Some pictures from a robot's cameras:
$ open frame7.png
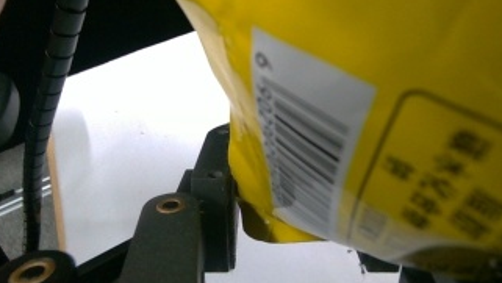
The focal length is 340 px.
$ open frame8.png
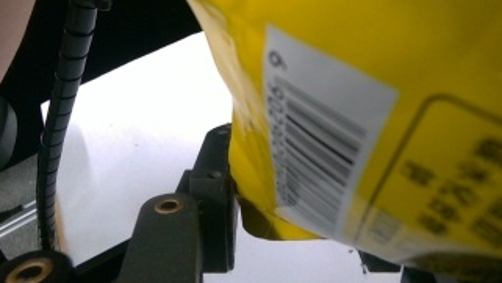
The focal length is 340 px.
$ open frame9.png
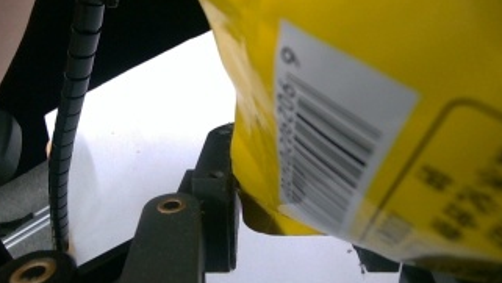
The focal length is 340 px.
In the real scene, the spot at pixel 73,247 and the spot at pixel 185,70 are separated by 197 millimetres, point to point.
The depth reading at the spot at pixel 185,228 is 66 millimetres.
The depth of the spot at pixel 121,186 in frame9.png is 276 millimetres.
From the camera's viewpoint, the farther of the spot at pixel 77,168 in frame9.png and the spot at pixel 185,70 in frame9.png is the spot at pixel 185,70 in frame9.png.
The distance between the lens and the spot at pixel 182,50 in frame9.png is 390 millimetres.
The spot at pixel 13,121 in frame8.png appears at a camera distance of 262 millimetres.
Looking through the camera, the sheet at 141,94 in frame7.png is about 320 millimetres away.
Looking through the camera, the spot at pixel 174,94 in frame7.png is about 313 millimetres away.
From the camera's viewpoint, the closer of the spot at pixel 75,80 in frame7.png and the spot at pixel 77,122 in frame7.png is the spot at pixel 77,122 in frame7.png.
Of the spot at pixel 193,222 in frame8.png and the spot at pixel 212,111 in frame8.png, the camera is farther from the spot at pixel 212,111 in frame8.png.
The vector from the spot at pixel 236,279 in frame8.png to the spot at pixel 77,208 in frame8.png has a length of 137 millimetres.
